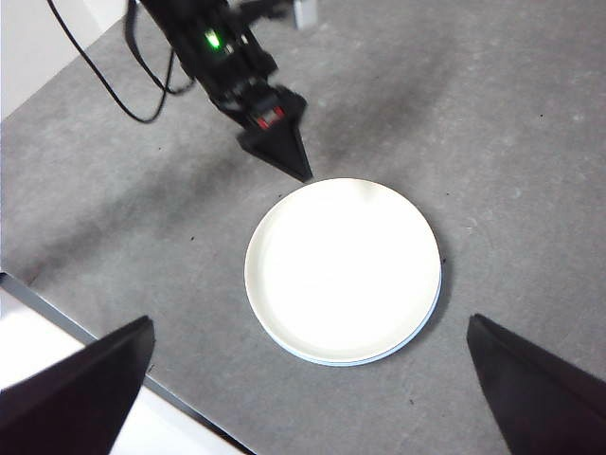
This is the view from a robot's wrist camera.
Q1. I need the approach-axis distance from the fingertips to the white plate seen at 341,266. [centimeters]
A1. 31.4

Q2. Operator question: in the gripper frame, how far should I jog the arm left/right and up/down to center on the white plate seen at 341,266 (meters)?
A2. right: 0.033; down: 0.138

